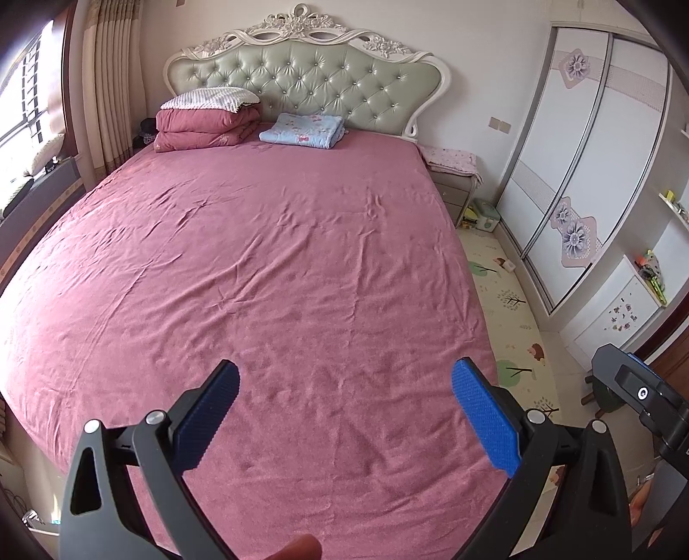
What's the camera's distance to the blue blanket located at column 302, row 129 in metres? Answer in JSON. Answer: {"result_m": 1.40}
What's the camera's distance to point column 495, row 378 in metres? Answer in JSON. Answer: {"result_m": 0.54}
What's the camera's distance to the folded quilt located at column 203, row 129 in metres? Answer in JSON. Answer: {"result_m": 1.19}
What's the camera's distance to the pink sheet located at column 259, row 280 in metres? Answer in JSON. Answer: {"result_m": 0.64}
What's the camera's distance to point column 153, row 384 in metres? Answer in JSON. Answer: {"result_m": 0.41}
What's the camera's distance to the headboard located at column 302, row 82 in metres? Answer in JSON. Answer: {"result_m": 1.39}
